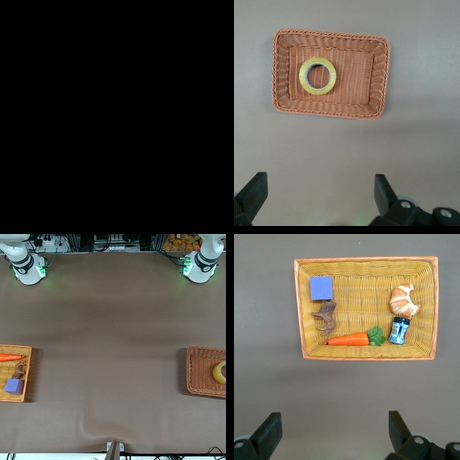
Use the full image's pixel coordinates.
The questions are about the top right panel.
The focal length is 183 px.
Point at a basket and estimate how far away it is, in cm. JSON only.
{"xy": [282, 70], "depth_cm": 57.8}
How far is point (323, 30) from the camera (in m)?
0.587
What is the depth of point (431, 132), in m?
0.634
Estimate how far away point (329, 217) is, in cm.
69.2
